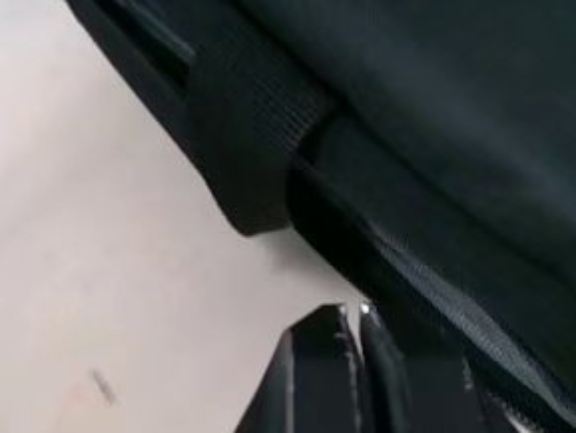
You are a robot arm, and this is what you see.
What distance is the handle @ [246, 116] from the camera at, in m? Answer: 0.145 meters
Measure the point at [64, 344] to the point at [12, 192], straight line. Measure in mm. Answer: 56 millimeters
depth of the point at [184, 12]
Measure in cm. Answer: 15.9 centimeters
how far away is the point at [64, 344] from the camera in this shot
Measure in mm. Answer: 203 millimeters
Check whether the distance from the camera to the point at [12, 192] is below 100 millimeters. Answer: Nope
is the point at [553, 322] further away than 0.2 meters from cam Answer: Nope
